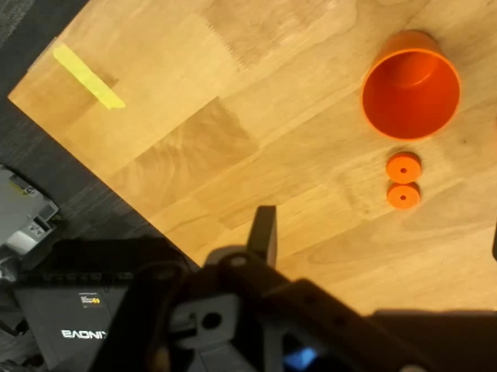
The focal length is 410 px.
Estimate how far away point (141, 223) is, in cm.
176.3
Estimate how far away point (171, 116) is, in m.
0.474
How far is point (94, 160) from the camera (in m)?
0.536
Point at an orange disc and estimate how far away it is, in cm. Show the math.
Position in the image: (402, 163)
Edges: (386, 167), (421, 167)
Size in pixels = 421 - 386 = 35 px
Physical size ≈ 3.7 cm
Distance from the camera = focal length * physical size / size in pixels = 410 * 3.7 / 35 = 43.3 cm
